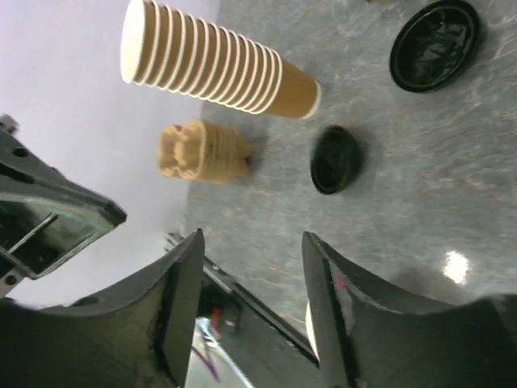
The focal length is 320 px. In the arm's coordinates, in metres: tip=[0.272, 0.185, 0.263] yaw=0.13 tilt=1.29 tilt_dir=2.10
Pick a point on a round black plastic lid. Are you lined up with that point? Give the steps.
Round black plastic lid: pixel (336, 155)
Where the gripper would land if lowered straight down: (466, 249)
Error right in the picture: about -0.135 m
Error up in the picture: about 0.130 m
Picture right, in the arm's axes = (cos(yaw), sin(yaw)) = (cos(0.13), sin(0.13)) = (0.992, 0.130)
Picture up, in the arm's axes = (-sin(yaw), cos(yaw)) = (-0.130, 0.992)
Move = error right * picture right + error up * picture up = -0.135 * (0.992, 0.130) + 0.130 * (-0.130, 0.992) = (-0.151, 0.111) m
Target = tip + move = (0.272, 0.185) + (-0.151, 0.111) = (0.121, 0.296) m
Length of the move = sqrt((-0.151)^2 + 0.111^2) = 0.187 m
Lined up (within 0.02 m)? 0.187 >= 0.02, so no
